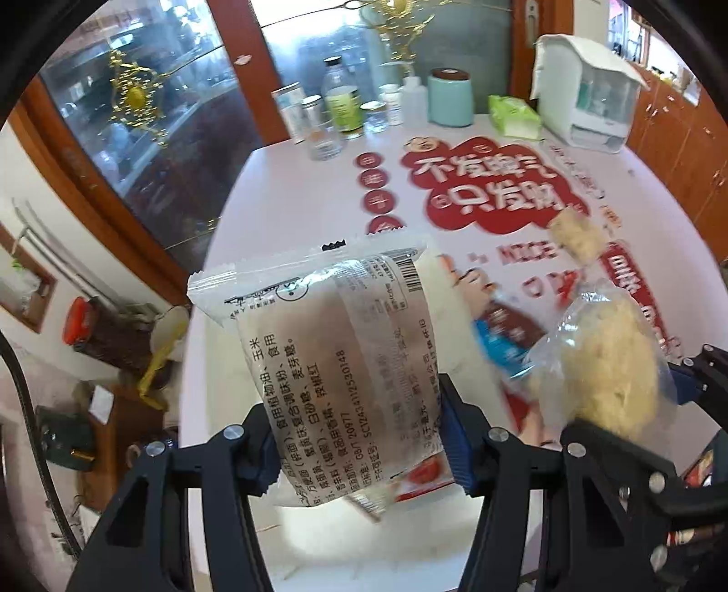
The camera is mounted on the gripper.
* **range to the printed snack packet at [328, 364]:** 0.088 metres
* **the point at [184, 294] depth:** 1.134 metres
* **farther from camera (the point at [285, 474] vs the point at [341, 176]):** the point at [341, 176]
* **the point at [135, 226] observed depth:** 0.768 metres
